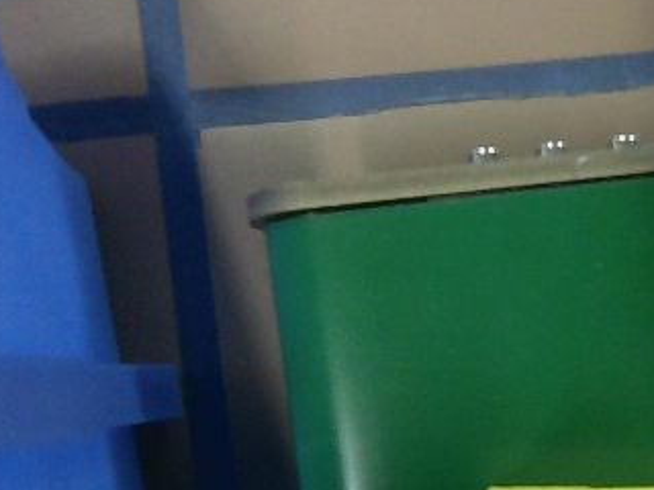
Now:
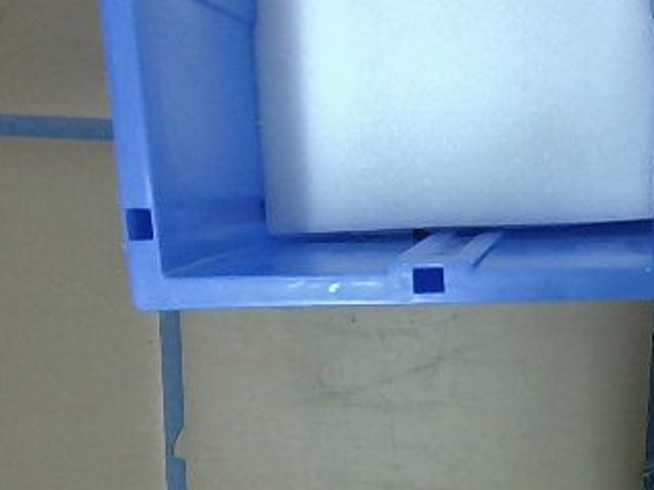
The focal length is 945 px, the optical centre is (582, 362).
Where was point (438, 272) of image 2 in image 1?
out of view
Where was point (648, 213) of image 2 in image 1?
out of view
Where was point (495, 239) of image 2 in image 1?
out of view
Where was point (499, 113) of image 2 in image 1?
out of view
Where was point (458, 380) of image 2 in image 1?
out of view
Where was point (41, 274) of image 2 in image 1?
out of view
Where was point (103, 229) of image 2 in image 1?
out of view
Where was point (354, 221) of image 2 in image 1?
out of view
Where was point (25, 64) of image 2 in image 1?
out of view
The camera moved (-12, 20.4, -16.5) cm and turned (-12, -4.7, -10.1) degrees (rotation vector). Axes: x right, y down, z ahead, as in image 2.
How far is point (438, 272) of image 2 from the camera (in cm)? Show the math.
In image 1: out of view, so can't triangulate
Depth by eye ≈ 31.8 cm
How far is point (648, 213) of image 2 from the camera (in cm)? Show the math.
In image 1: out of view, so can't triangulate
Depth by eye ≈ 41.9 cm
